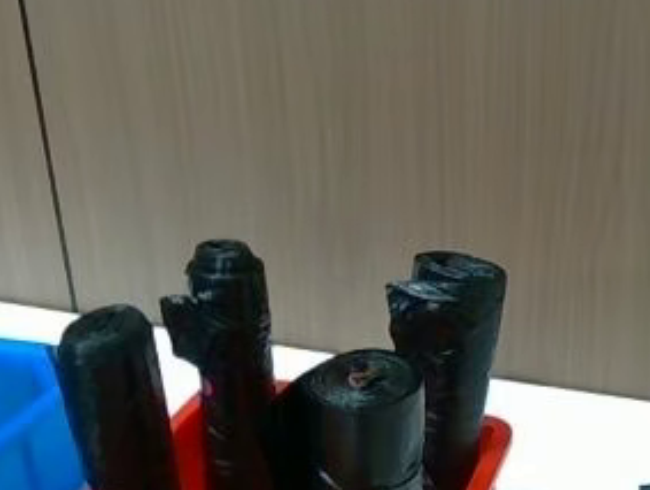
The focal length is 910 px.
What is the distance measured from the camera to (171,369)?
70.8 cm

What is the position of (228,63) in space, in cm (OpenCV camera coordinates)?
(-6.7, -12.9, 65.5)

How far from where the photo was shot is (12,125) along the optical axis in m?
0.755

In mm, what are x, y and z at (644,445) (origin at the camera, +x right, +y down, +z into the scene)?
(207, 130, 567)

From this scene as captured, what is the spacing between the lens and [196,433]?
0.502 meters

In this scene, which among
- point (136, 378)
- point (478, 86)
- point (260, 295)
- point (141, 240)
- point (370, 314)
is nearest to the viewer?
point (136, 378)

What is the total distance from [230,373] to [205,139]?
26.1 centimetres

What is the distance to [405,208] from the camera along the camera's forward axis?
2.097 ft

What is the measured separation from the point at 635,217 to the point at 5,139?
500mm

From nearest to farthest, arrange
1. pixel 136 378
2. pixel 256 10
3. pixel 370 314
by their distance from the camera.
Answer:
pixel 136 378 < pixel 256 10 < pixel 370 314

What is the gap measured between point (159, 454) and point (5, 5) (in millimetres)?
450

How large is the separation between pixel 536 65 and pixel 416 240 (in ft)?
0.502

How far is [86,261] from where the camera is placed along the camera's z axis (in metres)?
0.776

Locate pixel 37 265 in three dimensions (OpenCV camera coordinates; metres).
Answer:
(-0.241, 0.017, 0.800)

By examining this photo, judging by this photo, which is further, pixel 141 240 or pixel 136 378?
pixel 141 240

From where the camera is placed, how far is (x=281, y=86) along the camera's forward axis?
0.645 metres

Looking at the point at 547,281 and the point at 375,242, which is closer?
the point at 547,281

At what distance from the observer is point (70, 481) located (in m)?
0.550

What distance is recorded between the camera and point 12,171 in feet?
2.534

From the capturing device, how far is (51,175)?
75.9 centimetres

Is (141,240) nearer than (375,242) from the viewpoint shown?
No

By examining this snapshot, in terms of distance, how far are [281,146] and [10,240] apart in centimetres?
28.1

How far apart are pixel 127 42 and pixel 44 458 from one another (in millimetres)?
311
